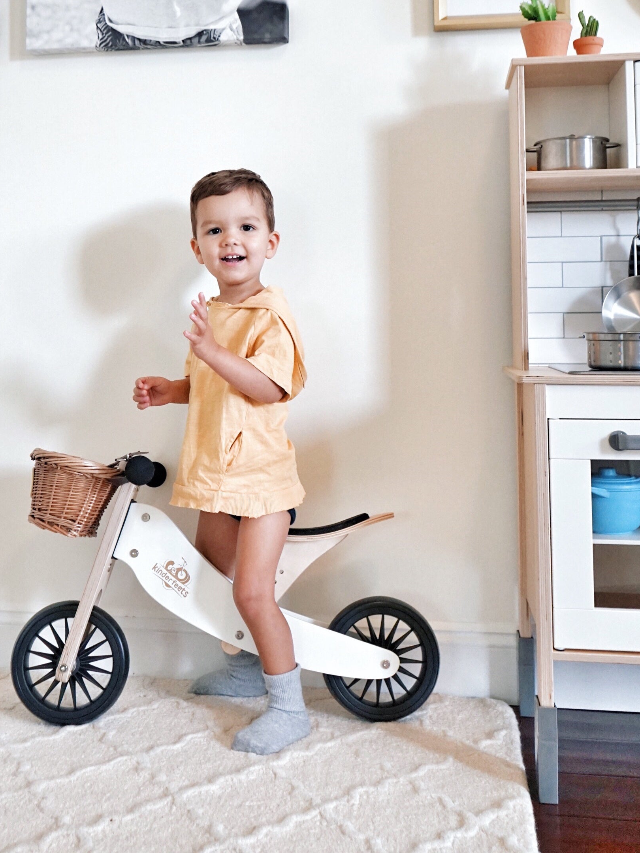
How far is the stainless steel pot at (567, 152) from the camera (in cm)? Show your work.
Endpoints: (525, 148), (619, 145)
Actual span ≈ 19.8 cm
Span in the image = sqrt((619 - 525)^2 + (148 - 145)^2) = 94 px
Focal length ≈ 780 px
Depth = focal length * actual span / span in the image = 780 * 19.8 / 94 = 164.3 cm
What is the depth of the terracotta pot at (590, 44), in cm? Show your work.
Endpoints: (572, 45), (603, 43)
Actual span ≈ 6.4 cm
Span in the image = sqrt((603 - 572)^2 + (45 - 43)^2) = 31 px
Depth = focal length * actual span / span in the image = 780 * 6.4 / 31 = 161.0 cm
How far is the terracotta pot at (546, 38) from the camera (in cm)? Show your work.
Endpoints: (520, 31), (571, 31)
Actual span ≈ 10.6 cm
Span in the image = 571 - 520 = 51 px
Depth = focal length * actual span / span in the image = 780 * 10.6 / 51 = 162.1 cm
